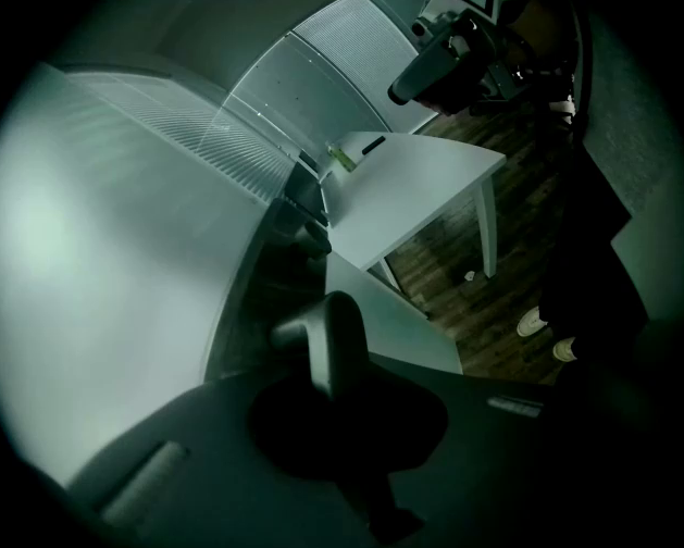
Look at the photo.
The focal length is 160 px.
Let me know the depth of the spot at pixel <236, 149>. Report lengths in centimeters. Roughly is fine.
54
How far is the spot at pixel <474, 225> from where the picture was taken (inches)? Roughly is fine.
36
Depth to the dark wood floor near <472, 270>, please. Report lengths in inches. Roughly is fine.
33
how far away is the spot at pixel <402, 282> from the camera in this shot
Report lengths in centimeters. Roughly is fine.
117
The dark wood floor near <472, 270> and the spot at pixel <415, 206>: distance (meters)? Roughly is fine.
0.76
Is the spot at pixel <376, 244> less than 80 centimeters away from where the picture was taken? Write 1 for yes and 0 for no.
1
